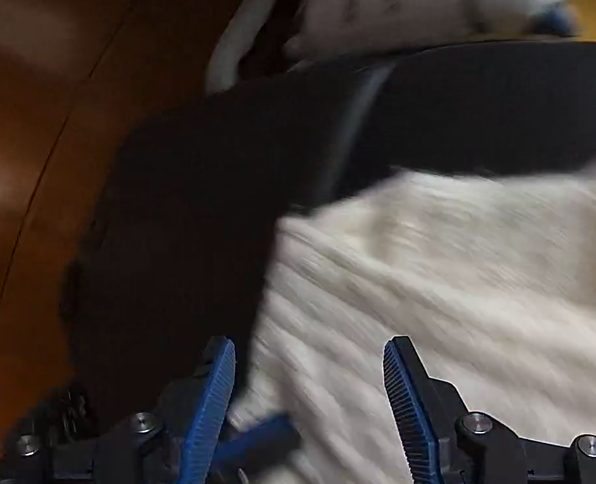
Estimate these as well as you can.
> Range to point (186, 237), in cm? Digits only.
45.5
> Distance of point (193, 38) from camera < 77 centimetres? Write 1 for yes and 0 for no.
0
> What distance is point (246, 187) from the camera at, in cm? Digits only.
38.8
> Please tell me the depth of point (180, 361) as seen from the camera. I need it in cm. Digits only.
37.1
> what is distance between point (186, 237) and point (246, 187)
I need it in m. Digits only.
0.116
